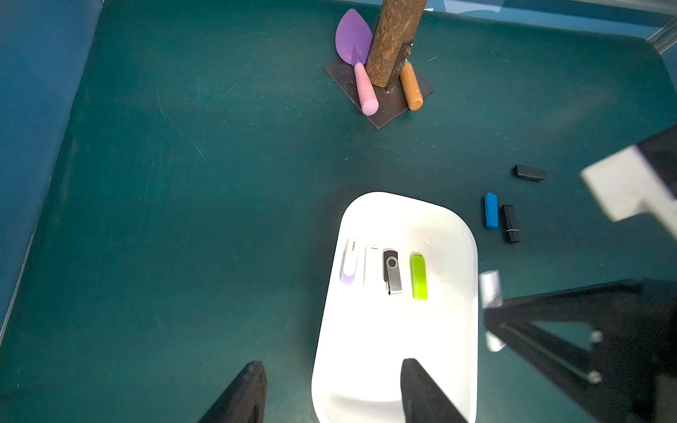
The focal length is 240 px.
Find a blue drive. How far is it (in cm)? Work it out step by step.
Pixel: (491, 210)
Edge pixels: (490, 192), (492, 228)
Size in pixels = √((492 - 490)² + (228 - 192)²) = 36 px
Physical size ≈ 5.2 cm
Distance = focal length × physical size / size in pixels = 240 × 5.2 / 36 = 34.7 cm
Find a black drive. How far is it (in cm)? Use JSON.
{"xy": [510, 222], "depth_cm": 35.3}
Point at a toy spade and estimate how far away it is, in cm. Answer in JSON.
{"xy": [353, 39], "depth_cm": 39.6}
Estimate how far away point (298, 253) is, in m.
0.309
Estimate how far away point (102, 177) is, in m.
0.309
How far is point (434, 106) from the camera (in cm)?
40.2
